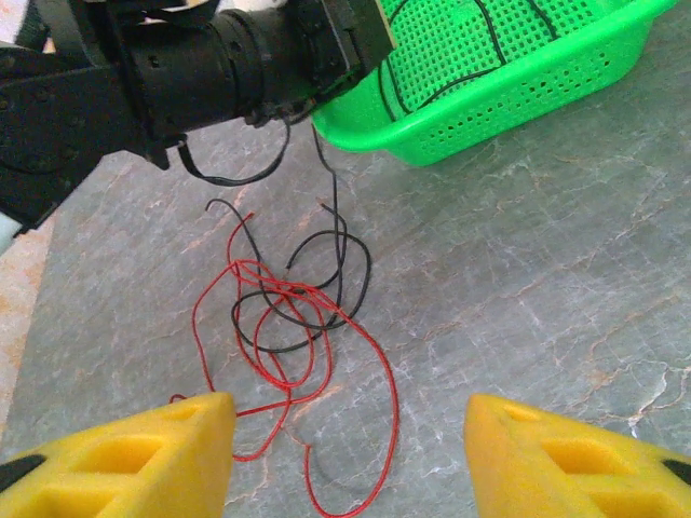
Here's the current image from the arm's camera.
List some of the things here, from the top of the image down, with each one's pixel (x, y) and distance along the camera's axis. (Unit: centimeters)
- green plastic basket: [447, 86]; 37.7 cm
- red wire: [248, 272]; 44.2 cm

